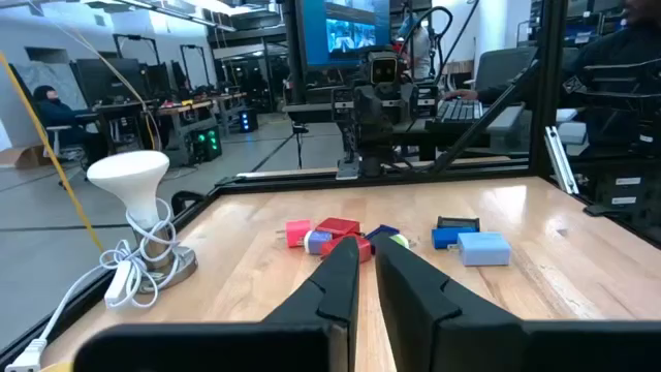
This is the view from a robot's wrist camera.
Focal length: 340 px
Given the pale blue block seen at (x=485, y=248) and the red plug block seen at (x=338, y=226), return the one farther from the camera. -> red plug block
